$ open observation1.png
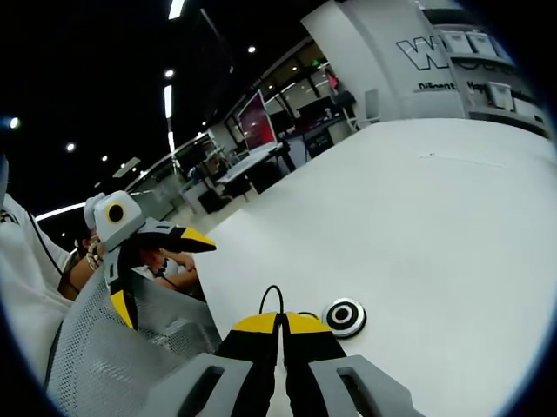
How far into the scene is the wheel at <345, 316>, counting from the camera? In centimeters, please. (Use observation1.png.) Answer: 15.0
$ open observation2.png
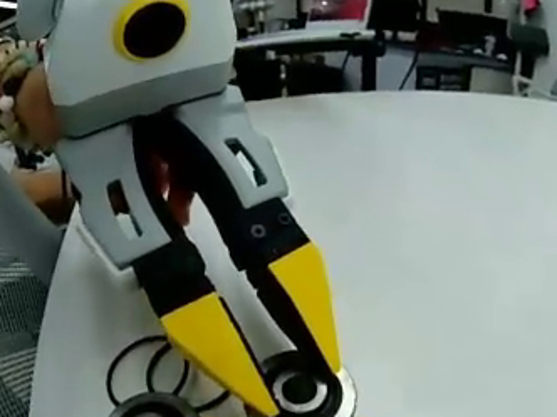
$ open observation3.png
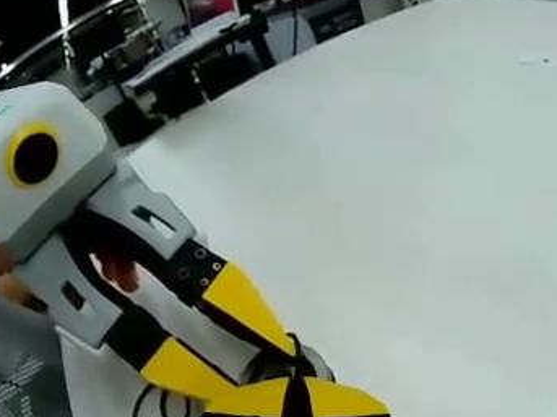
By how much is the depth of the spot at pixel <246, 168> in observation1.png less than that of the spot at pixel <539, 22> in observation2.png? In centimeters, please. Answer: 100.5
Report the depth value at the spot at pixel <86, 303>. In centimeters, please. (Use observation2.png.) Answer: 18.7
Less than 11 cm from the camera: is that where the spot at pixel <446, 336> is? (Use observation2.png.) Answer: Nope
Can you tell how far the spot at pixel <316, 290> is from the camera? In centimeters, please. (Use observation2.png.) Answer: 12.7
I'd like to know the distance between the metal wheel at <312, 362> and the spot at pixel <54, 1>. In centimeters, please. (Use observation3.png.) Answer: 555.8
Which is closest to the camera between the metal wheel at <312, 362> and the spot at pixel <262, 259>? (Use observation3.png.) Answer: metal wheel at <312, 362>
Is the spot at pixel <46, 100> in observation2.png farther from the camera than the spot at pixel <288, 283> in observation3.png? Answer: Nope
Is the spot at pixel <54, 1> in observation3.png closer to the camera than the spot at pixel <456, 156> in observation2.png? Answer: Nope
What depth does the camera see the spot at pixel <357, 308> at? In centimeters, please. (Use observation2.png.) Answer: 17.6
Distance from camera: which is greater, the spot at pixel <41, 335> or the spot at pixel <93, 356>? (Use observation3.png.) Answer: spot at pixel <41, 335>
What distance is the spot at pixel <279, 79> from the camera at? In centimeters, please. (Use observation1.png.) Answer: 325.3
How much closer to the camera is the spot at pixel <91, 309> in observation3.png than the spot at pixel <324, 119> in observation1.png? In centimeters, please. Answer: 212.5
